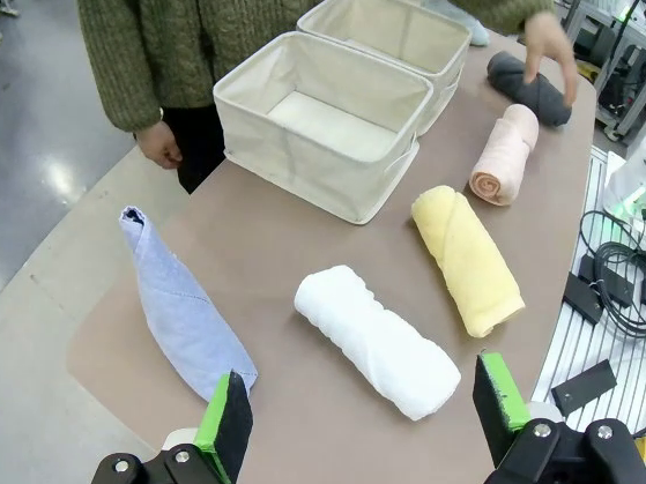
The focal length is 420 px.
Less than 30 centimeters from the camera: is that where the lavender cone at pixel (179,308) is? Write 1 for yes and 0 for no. 0
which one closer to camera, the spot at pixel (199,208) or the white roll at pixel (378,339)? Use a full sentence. Of the spot at pixel (199,208) and the white roll at pixel (378,339), the one in front from the camera's view is the white roll at pixel (378,339).
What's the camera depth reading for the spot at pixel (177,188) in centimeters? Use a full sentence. The camera sees the spot at pixel (177,188) at a depth of 173.9 centimeters.
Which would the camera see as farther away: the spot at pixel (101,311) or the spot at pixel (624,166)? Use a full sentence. Between the spot at pixel (101,311) and the spot at pixel (624,166), the more distant from the lens is the spot at pixel (624,166).
